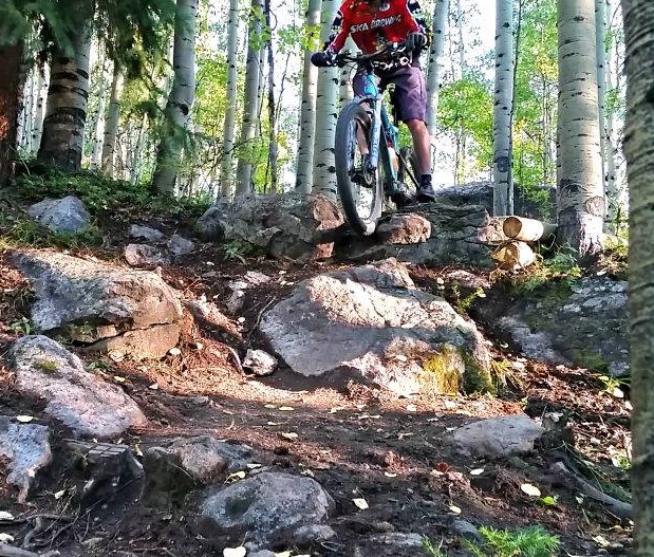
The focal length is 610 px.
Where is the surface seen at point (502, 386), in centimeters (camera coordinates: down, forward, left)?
(81, 463, -131)

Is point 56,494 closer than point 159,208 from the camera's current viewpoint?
Yes

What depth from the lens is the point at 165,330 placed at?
4417mm

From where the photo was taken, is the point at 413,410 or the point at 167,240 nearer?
the point at 413,410

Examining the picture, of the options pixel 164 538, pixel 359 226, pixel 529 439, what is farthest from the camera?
pixel 359 226

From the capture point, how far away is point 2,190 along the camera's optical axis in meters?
5.93

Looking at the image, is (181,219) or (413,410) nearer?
(413,410)

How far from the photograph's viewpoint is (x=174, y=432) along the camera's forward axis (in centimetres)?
317

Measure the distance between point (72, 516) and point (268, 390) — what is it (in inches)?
77.3

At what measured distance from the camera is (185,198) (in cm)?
819

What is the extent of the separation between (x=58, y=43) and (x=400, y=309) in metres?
4.07

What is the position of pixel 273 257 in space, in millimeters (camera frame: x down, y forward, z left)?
(-221, 6353, 567)

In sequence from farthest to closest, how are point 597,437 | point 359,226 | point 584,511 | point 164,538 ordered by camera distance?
point 359,226 → point 597,437 → point 584,511 → point 164,538

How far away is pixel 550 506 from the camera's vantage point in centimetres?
271

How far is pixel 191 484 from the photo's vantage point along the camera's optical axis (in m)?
2.48

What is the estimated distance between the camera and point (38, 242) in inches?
209

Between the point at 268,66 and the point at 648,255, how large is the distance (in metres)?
22.0

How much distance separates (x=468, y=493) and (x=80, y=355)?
2.64m

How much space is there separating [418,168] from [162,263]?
108 inches

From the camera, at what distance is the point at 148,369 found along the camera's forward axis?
4126mm

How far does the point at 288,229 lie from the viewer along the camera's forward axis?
6.40 metres

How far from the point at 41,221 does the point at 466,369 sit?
4.09 metres

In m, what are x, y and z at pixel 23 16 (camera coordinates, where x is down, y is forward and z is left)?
(-2.36, 5.38, 2.74)
